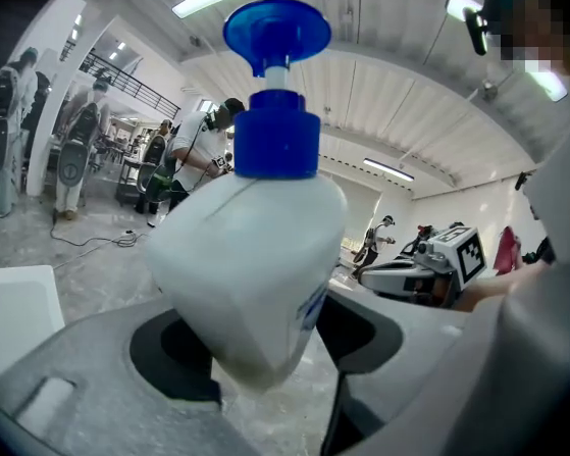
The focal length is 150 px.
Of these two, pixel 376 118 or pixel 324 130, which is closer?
pixel 376 118

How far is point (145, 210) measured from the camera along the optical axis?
197.2 centimetres

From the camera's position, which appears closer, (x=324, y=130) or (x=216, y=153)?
(x=216, y=153)

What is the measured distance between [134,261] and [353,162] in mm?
5138

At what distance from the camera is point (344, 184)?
4.71 m

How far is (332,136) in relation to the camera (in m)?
2.78

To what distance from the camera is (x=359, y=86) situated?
58.08 inches

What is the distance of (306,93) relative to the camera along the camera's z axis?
2.01 metres

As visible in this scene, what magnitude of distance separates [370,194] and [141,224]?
576.5 cm

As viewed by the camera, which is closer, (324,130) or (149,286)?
(149,286)

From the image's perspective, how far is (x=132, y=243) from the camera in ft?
4.09

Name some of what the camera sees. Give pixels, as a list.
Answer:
- bottle (256,250)

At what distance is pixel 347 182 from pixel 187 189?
15.690 feet

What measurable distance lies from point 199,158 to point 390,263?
1.06m

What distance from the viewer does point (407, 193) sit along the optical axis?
4340 mm

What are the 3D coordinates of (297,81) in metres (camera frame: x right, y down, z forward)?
(0.234, -2.256, 1.775)

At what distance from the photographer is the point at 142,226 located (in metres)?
1.62

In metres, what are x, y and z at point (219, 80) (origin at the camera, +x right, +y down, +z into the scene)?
(-1.261, -2.929, 2.091)
